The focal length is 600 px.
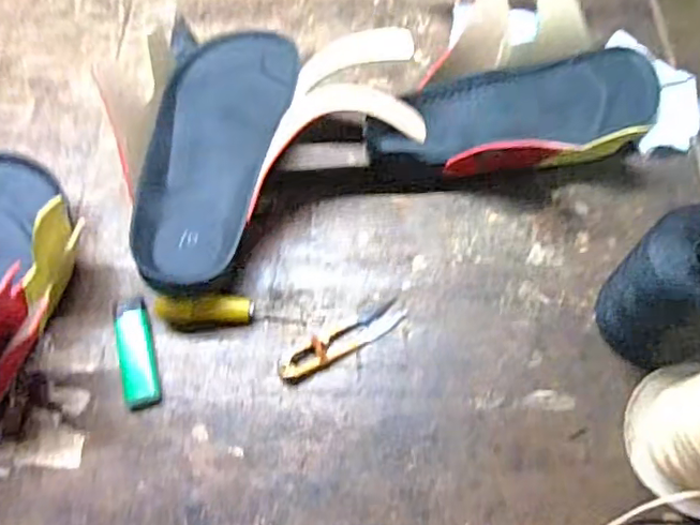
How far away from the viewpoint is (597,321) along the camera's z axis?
450 millimetres

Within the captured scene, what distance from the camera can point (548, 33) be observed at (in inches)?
21.29

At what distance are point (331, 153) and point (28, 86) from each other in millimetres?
297

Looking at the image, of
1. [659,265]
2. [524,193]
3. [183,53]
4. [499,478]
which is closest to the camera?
[659,265]

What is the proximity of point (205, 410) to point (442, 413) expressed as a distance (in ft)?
0.55

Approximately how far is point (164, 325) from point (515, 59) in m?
0.38

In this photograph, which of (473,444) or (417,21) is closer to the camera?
(473,444)

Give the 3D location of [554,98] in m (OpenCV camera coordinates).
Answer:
(0.187, -0.150, 0.540)

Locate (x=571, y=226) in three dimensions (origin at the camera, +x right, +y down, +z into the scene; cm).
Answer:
(18.5, -3.0, 49.2)

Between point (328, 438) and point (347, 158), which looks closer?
point (328, 438)

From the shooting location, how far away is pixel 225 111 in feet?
1.71

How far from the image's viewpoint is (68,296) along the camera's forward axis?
0.47 m

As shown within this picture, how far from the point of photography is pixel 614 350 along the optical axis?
43.5 centimetres

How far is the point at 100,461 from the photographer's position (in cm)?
41.4

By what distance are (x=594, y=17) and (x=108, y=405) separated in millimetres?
585

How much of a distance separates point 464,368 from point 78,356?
0.941 feet

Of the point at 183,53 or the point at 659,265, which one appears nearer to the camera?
the point at 659,265

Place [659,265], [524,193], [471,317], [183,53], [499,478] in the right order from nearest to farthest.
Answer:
[659,265]
[499,478]
[471,317]
[524,193]
[183,53]

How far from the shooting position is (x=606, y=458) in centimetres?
40.7

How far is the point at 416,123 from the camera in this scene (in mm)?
476

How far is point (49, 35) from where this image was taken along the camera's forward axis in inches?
23.33

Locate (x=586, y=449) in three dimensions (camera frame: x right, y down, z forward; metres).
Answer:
(0.165, 0.130, 0.411)

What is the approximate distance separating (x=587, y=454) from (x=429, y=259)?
184 mm
